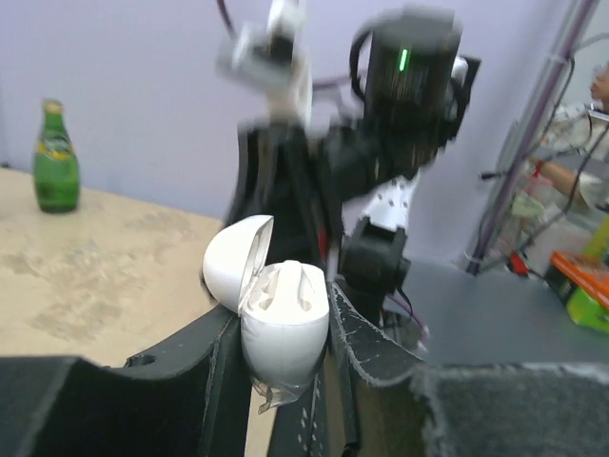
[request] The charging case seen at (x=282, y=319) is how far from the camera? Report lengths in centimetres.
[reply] It's about 9.3 cm away.
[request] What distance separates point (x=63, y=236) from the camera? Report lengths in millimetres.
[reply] It's about 582 mm away.
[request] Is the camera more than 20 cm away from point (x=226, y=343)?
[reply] No
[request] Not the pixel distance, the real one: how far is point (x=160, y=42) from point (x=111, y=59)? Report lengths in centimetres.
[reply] Close to 10.7 cm.
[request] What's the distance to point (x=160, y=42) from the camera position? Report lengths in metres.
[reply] 0.687 m from the camera.
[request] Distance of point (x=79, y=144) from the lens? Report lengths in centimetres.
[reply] Around 78.3 cm.
